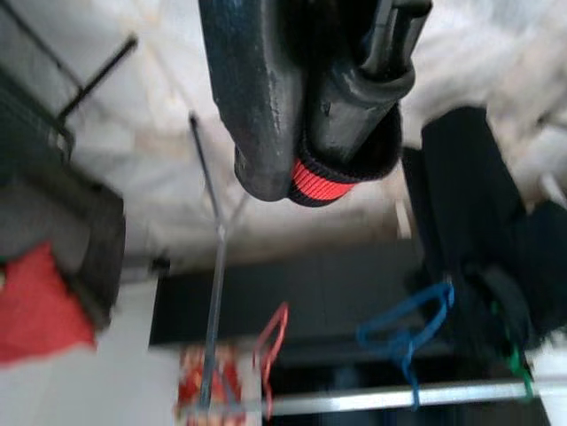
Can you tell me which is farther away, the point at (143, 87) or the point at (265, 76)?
point at (143, 87)
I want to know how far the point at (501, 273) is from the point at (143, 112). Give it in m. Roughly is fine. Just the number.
1.03
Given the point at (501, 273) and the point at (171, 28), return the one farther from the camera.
point at (171, 28)
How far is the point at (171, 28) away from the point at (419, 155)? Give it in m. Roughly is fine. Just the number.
0.72
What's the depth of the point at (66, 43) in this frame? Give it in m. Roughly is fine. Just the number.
0.89
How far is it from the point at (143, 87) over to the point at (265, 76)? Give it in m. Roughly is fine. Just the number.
1.07
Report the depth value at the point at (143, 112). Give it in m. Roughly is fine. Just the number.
1.08
